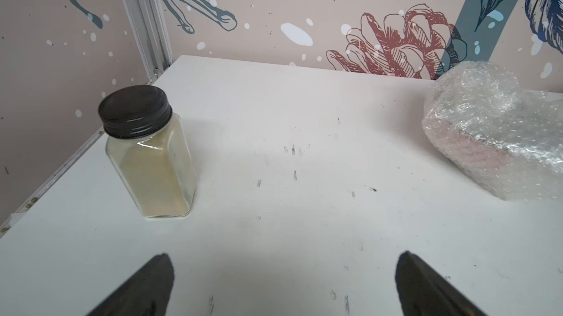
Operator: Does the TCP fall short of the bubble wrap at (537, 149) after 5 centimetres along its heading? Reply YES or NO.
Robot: YES
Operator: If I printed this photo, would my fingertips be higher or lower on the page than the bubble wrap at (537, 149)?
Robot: Lower
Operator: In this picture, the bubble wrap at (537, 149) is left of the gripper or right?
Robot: Right
